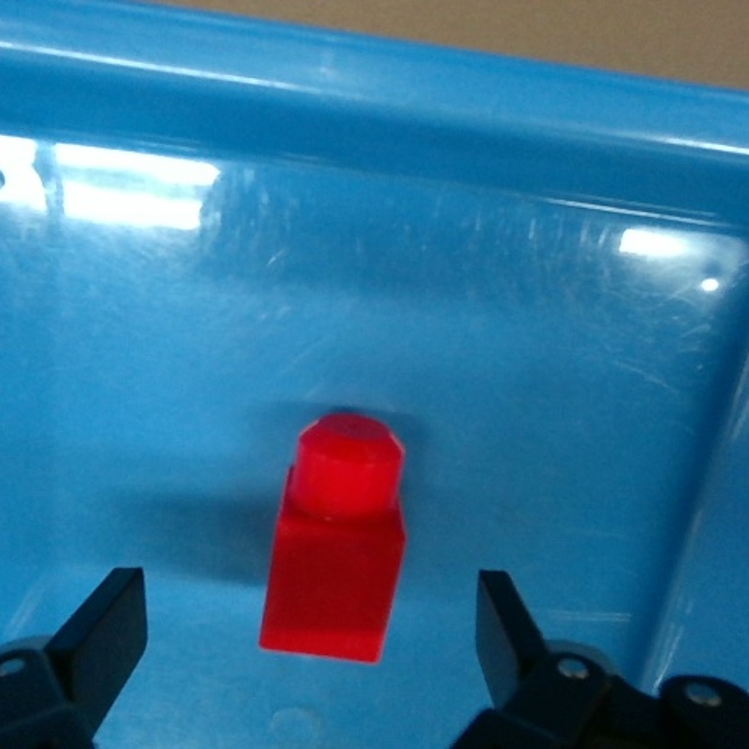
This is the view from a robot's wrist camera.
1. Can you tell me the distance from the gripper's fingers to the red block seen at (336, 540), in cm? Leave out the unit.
3.0
